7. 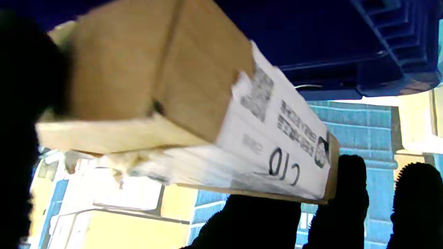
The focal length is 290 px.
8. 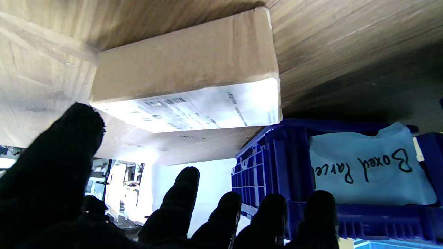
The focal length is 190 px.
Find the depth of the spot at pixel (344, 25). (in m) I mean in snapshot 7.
0.164 m
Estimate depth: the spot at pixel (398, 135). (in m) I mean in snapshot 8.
0.233 m
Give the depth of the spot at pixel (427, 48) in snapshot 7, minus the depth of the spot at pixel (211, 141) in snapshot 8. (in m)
-0.302 m
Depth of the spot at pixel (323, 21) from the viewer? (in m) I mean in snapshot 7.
0.175 m
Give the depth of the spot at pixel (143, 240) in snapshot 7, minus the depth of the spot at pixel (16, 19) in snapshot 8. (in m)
0.164 m
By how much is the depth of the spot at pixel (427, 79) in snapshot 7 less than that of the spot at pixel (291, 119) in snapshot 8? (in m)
0.114 m
